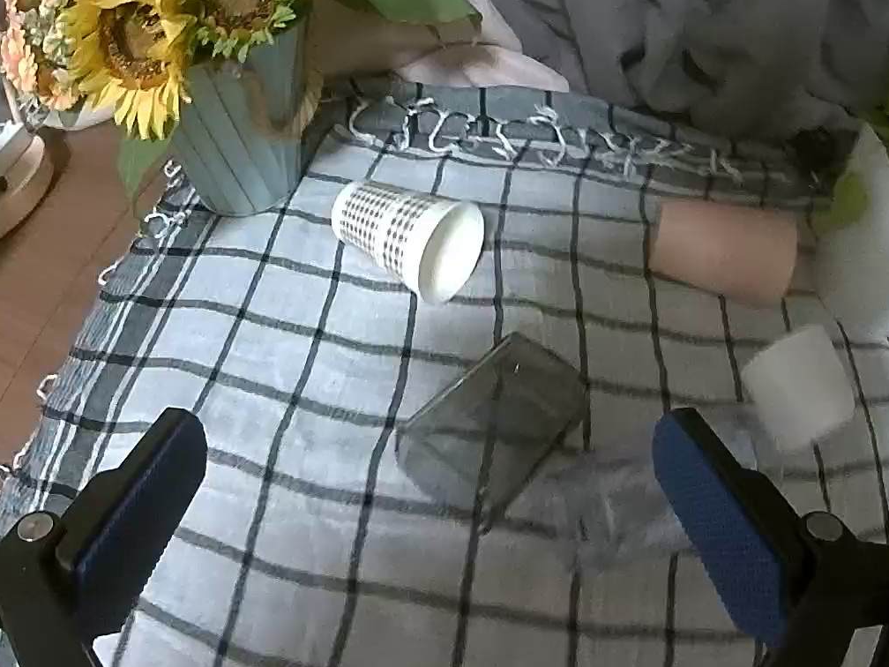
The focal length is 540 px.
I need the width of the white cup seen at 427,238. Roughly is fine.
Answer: 58 millimeters
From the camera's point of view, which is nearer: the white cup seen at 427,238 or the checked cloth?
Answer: the checked cloth
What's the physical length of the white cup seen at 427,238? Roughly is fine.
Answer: 107 millimeters
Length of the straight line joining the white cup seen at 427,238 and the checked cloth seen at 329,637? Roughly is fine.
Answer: 237 millimeters
